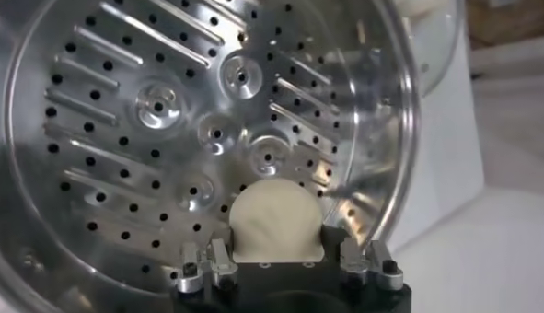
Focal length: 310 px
Q1. If you measured straight from the spot at pixel (226, 65) to the spot at pixel (470, 291) with a ruler, what would you get? (Unit: inches)
A1. Around 18.6 in.

Q2. How far into the scene is the spot at pixel (334, 61), counting from the camera? (Unit: inches)
A2. Around 11.3 in.

Q3. Range to the spot at pixel (470, 291)? (Unit: inches)
A3. Around 17.7 in.

